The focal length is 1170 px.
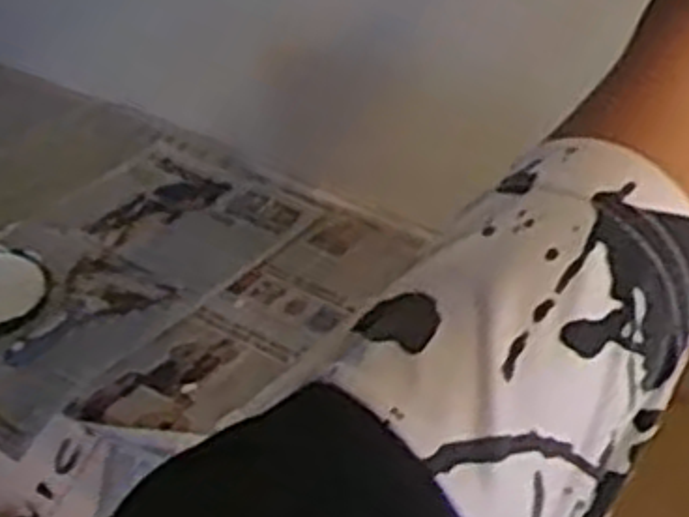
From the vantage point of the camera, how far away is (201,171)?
5.937 ft

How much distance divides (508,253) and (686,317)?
4.4 cm

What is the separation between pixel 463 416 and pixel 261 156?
1596 mm

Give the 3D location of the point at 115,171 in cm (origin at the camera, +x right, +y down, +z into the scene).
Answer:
(-33.0, -12.5, 168.6)

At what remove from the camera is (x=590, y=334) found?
0.260 meters

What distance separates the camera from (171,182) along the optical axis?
1.689 metres

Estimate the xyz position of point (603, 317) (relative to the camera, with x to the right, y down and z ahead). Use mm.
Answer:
(58, 13, 261)

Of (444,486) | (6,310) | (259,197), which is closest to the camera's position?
(444,486)

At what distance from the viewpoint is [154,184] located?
1.675 meters

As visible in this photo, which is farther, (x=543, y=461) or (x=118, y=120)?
(x=118, y=120)

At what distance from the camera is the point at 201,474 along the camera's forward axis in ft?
0.857

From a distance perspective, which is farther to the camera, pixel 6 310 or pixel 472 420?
pixel 6 310

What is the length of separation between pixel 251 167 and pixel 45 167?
329 millimetres

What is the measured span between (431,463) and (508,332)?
34 mm

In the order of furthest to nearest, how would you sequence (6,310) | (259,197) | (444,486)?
(259,197), (6,310), (444,486)

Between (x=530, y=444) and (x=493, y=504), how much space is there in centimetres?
1.5

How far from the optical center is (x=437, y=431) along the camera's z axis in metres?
0.253

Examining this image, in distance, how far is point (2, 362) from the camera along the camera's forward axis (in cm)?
133.6

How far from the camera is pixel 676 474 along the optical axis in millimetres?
1028

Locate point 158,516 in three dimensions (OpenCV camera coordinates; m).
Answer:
(-0.041, 0.057, 0.260)

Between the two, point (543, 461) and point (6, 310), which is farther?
point (6, 310)

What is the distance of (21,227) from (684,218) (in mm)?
1347

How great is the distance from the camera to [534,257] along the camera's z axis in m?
0.268
